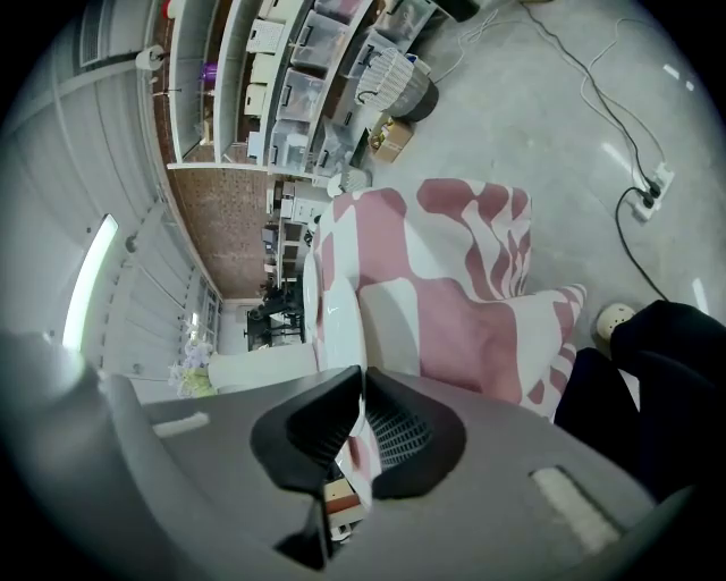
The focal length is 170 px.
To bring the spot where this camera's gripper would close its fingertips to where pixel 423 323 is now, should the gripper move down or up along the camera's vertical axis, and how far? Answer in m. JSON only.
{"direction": "up", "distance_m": 0.033}

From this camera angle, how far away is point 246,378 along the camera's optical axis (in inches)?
11.64

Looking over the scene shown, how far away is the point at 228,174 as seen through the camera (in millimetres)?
1730

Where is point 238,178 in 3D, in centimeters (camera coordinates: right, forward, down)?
(-173.8, 184.4, -149.1)

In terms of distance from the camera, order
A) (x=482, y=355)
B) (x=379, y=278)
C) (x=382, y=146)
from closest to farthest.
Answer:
1. (x=482, y=355)
2. (x=379, y=278)
3. (x=382, y=146)

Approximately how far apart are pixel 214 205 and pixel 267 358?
3080mm

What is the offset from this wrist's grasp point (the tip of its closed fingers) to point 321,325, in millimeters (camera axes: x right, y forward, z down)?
(-67, 187, 16)

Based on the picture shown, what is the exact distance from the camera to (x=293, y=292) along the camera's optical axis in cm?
242.7

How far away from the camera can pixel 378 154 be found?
107.4cm

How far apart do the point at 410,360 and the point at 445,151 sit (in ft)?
3.592

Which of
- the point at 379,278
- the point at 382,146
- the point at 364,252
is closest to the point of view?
the point at 379,278

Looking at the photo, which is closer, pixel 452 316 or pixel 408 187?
pixel 452 316

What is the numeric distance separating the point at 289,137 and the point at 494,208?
1.586 m

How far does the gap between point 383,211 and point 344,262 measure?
82 millimetres

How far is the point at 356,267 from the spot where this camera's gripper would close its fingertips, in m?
0.087

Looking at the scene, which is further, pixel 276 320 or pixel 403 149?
pixel 276 320

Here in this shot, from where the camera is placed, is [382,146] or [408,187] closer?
[408,187]

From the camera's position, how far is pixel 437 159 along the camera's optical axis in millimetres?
797

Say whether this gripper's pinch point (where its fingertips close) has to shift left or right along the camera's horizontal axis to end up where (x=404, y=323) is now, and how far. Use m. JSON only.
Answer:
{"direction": "right", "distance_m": 0.031}

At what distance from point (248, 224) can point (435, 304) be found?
3384mm

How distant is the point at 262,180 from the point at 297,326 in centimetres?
388.1

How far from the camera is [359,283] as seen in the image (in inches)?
6.01

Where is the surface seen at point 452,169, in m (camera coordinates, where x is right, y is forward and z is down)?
(0.455, 0.728, -0.599)

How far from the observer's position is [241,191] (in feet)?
6.604

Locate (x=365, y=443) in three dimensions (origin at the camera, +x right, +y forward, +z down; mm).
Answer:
(2, 155, 180)

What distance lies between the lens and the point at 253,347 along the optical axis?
4080mm

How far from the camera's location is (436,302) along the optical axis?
0.081 m
